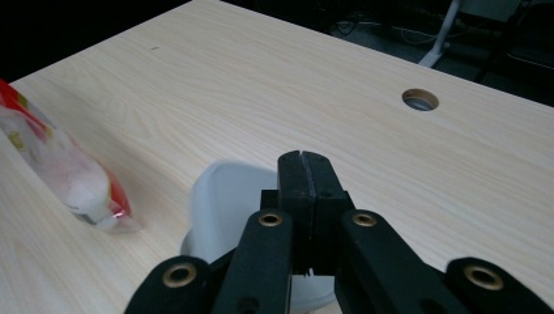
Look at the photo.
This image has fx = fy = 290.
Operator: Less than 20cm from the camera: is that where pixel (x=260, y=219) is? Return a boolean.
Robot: True
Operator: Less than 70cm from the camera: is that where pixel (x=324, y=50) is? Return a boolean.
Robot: True
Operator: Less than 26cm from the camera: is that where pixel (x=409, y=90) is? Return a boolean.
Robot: False
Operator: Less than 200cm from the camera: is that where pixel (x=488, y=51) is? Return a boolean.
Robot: True
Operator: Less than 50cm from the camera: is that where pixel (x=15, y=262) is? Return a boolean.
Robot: True
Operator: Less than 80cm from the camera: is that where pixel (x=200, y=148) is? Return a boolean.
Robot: True
